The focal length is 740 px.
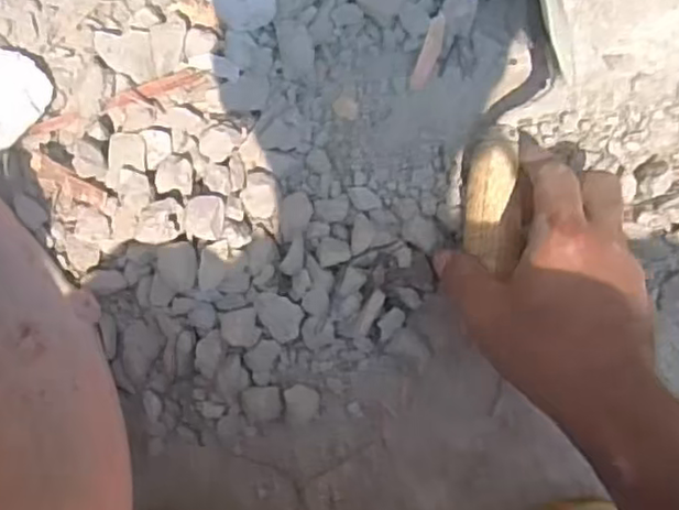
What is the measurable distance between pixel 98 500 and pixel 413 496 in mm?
198

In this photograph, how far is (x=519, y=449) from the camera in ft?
1.571

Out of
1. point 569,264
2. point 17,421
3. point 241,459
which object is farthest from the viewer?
point 241,459

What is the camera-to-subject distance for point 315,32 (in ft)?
1.399

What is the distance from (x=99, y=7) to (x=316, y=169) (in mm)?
159

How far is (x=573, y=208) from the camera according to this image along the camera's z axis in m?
0.383

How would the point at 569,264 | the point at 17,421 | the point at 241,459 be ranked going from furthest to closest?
1. the point at 241,459
2. the point at 17,421
3. the point at 569,264

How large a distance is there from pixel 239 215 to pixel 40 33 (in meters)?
0.158

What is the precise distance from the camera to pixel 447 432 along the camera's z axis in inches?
18.48

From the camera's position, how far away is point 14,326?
41.4 cm

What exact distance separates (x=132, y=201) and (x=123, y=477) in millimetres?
153

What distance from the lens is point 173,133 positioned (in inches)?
16.34

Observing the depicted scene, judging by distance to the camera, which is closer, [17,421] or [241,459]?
[17,421]

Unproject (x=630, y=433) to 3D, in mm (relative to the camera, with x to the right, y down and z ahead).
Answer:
(121, 76, 339)

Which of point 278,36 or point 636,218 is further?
point 636,218

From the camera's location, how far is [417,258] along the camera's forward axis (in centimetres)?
44.9

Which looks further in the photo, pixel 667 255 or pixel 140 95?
pixel 667 255

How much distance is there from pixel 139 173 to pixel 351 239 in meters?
0.128

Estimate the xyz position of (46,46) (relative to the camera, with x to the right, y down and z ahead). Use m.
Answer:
(-0.171, -0.123, 0.412)

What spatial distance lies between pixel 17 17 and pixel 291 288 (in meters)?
0.226

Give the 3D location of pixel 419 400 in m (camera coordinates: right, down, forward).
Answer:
(0.047, 0.088, 0.464)

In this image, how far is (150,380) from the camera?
44.1 cm

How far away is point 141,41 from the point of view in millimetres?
408
